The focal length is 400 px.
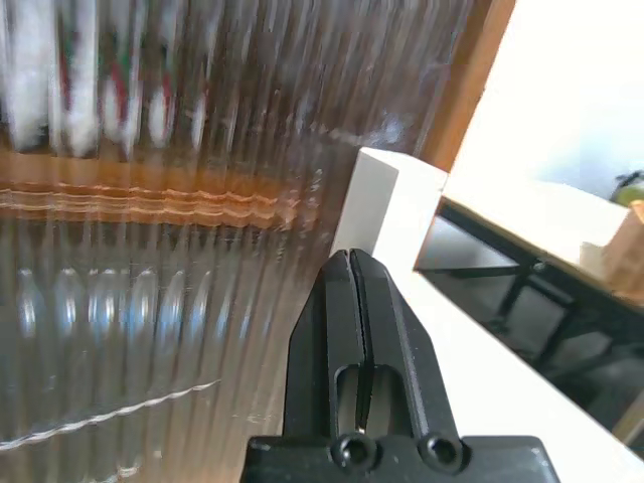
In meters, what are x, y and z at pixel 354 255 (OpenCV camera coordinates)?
(0.010, 0.004, 0.101)

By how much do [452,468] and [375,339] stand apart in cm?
2.3

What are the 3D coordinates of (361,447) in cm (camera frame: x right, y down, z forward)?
(0.7, 3.1, 6.0)

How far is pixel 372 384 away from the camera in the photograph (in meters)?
0.071

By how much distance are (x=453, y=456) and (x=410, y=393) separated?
1.1 centimetres

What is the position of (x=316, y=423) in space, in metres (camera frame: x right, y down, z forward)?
(0.000, 0.030, 0.066)

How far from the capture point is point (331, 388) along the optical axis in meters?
0.067

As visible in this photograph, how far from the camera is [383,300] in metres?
0.081

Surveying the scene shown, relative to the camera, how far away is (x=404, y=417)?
0.219 ft

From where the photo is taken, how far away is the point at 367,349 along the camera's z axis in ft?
0.237

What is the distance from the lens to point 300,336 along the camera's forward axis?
7.8 centimetres

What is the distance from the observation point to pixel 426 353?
0.073 meters

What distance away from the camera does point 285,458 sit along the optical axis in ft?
0.194

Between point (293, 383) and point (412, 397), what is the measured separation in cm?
2.1

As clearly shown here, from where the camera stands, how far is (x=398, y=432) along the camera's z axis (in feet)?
0.221
